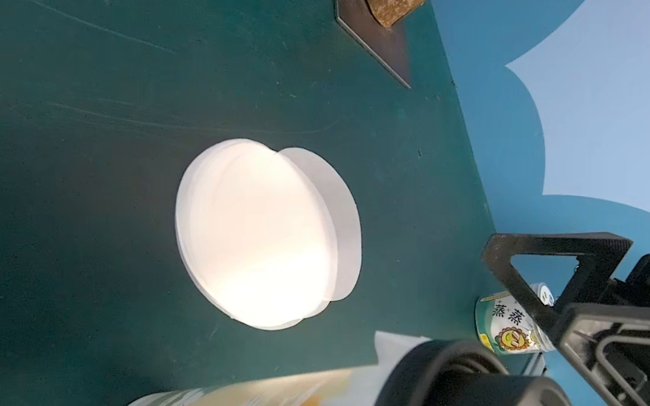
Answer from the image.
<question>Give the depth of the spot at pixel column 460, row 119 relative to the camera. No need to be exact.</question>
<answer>63 cm</answer>
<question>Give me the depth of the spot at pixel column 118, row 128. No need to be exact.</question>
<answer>23 cm</answer>
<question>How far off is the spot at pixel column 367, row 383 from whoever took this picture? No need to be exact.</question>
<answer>9 cm</answer>
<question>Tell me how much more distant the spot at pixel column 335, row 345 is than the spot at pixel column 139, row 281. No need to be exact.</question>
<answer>9 cm</answer>
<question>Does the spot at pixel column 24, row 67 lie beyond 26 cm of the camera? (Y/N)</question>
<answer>N</answer>
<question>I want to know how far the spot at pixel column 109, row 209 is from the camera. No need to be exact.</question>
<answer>21 cm</answer>
